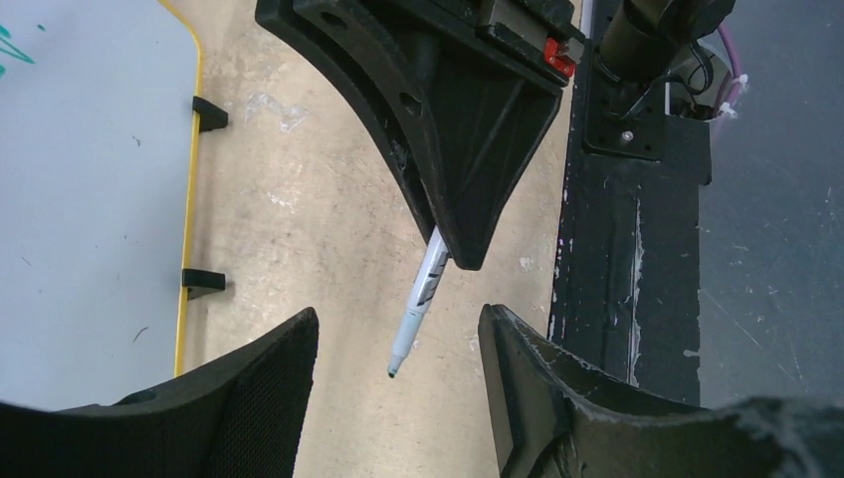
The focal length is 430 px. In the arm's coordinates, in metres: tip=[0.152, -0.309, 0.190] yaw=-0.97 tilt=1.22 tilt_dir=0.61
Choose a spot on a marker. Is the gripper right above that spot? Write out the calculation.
Marker: pixel (432, 268)
Going straight down, the gripper lands at: (410, 330)
Offset right in the image ~ 0.009 m
Offset up in the image ~ 0.023 m
Image right, in the arm's axes = (cos(yaw), sin(yaw)) = (cos(-0.97), sin(-0.97)) = (0.565, -0.825)
Image up, in the arm's axes = (-sin(yaw), cos(yaw)) = (0.825, 0.565)
Move = offset right * image right + offset up * image up = 0.009 * (0.565, -0.825) + 0.023 * (0.825, 0.565) = (0.024, 0.006) m
Target = tip + move = (0.152, -0.309) + (0.024, 0.006) = (0.176, -0.303) m
Distance to move = sqrt(0.024**2 + 0.006**2) = 0.025 m
Lined up (within 0.02 m)? 0.025 >= 0.02, so no
